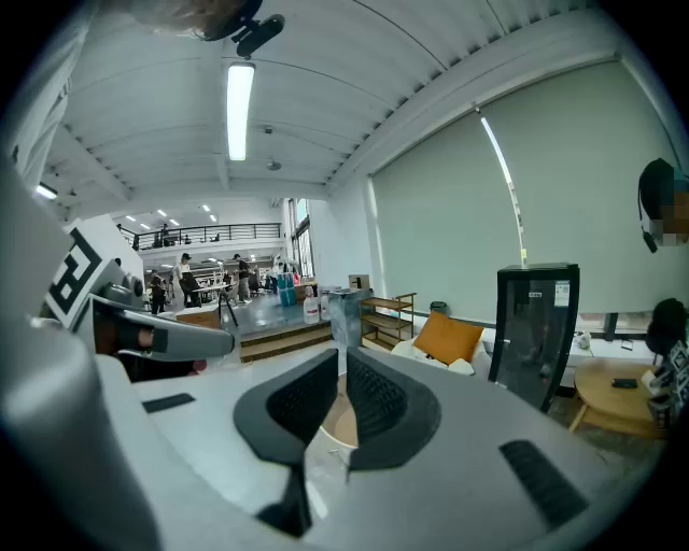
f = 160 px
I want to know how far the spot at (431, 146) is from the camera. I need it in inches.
56.5
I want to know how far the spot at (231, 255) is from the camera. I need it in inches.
241.1
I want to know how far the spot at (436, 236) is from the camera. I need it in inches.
63.5
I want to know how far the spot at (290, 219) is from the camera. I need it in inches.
249.3
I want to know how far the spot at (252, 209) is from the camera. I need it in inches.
250.3
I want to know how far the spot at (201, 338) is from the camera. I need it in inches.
4.1
